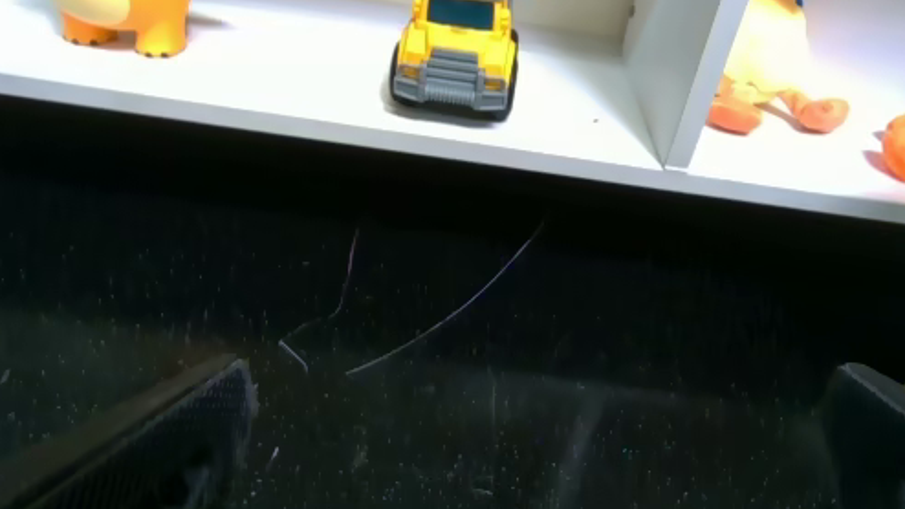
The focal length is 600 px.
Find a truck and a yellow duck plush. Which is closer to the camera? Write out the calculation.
Truck: at (455, 54), depth ≈ 27.9 cm
Yellow duck plush: at (768, 63), depth ≈ 34.4 cm
Comparison: 27.9 < 34.4
Closer to the camera: truck
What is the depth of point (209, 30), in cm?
35.2
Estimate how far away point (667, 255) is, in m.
0.401
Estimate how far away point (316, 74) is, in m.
0.323
